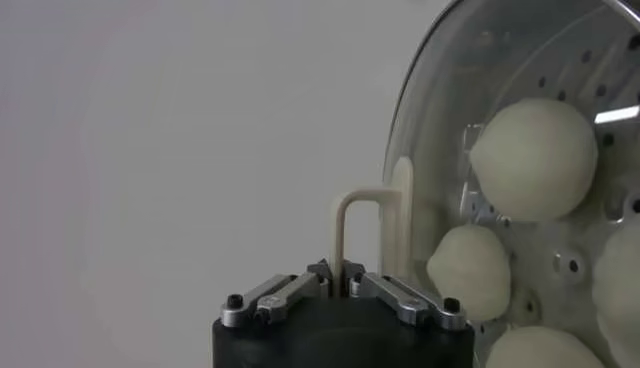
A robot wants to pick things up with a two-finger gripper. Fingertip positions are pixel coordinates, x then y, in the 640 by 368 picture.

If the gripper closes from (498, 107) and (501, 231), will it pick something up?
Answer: No

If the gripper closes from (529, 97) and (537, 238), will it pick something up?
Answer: Yes

